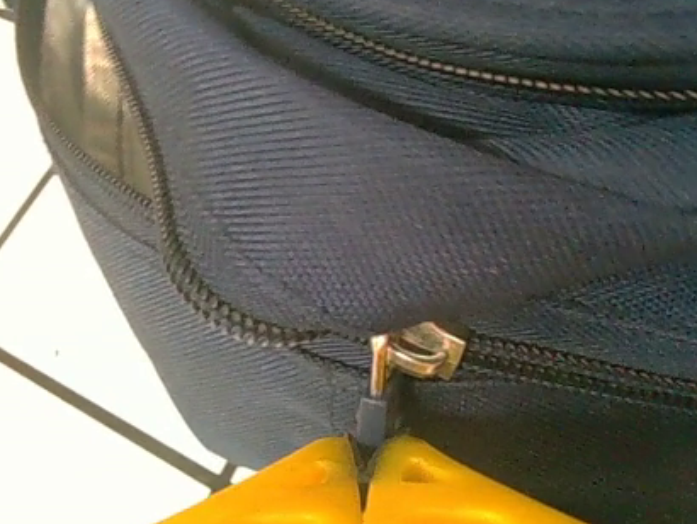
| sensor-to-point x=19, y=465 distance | 17.8 cm. |
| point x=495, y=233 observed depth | 7.7 cm. |
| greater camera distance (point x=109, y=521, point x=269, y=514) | Point x=109, y=521. |
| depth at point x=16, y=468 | 17.8 cm. |
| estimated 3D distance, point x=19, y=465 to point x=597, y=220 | 16.4 cm. |
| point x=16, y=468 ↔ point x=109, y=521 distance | 3.1 cm. |
